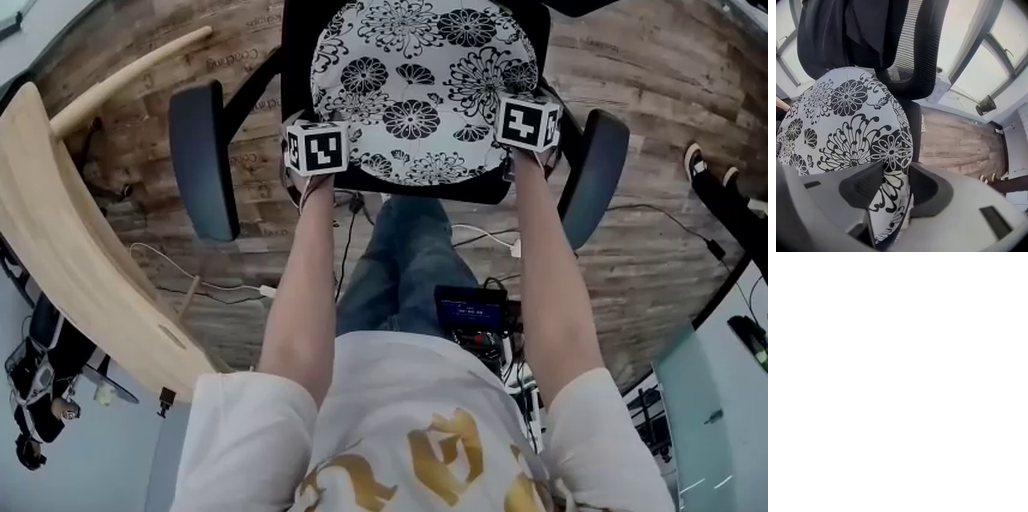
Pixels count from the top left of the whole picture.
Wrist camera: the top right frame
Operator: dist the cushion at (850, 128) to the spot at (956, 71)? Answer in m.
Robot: approximately 0.931 m
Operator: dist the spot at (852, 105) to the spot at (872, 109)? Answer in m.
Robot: approximately 0.041 m
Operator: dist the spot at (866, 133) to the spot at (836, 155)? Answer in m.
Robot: approximately 0.066 m
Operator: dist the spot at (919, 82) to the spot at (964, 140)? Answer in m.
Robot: approximately 0.889 m
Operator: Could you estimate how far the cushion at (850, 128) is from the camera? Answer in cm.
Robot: approximately 10.4 cm
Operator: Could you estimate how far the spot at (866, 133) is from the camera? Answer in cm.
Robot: approximately 10.2 cm
